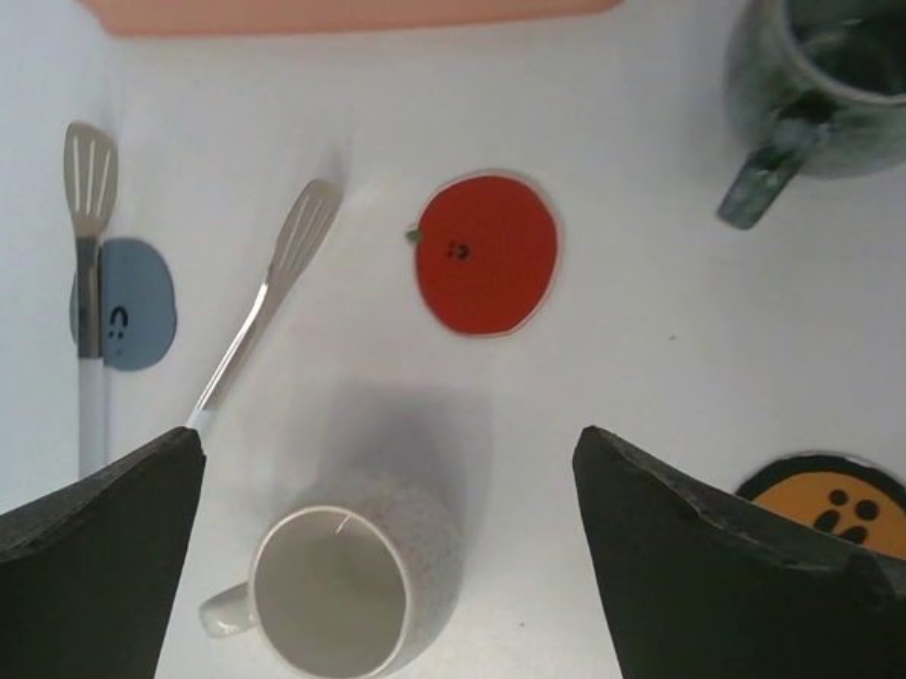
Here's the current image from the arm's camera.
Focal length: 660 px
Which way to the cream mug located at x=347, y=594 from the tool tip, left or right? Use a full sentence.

Relative to my fingers, the cream mug located at x=347, y=594 is on my left.

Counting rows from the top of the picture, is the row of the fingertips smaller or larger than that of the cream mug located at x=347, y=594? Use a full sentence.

The row number is smaller for the fingertips.

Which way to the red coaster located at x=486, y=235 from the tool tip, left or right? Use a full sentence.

Relative to my fingers, the red coaster located at x=486, y=235 is on my right.

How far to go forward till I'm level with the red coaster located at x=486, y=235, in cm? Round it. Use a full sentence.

The remaining forward travel before the fingers are even with the red coaster located at x=486, y=235 is 19cm.

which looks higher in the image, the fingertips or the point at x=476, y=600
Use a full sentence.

In the image, the fingertips appear higher than the point at x=476, y=600.

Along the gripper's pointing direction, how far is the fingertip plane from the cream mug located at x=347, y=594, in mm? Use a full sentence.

The remaining forward travel before the fingers are even with the cream mug located at x=347, y=594 is 44mm.

